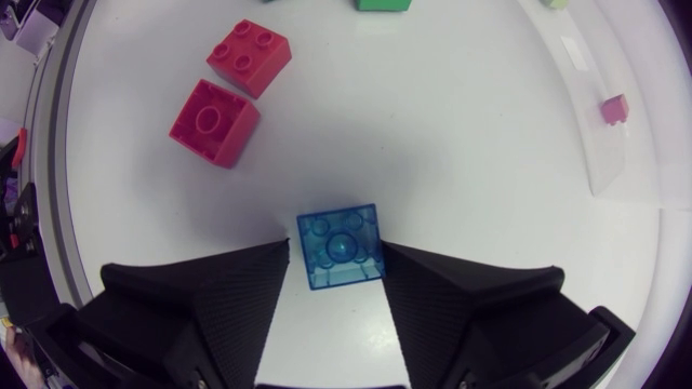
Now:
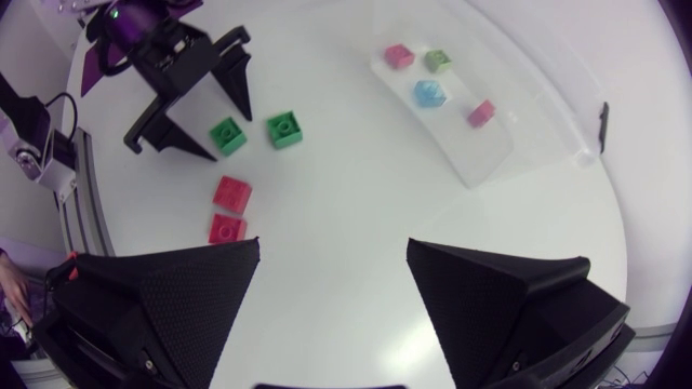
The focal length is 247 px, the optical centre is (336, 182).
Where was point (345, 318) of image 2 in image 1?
[382, 343]
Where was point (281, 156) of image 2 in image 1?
[361, 24]
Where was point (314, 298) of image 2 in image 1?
[342, 299]
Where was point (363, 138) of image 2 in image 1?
[496, 55]
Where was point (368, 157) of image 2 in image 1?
[500, 83]
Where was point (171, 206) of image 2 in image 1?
[149, 68]
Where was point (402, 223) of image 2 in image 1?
[522, 209]
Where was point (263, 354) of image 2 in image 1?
hidden
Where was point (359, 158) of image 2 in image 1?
[488, 78]
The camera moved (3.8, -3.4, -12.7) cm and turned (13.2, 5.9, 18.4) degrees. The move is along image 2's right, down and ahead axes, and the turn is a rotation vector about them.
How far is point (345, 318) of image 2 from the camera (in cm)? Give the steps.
Same point in image 1: (382, 343)
Lens distortion: too large to triangulate
Depth ≈ 22.4 cm
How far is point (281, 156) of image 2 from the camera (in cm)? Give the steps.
Same point in image 1: (361, 24)
Lens distortion: too large to triangulate
Depth ≈ 27.4 cm
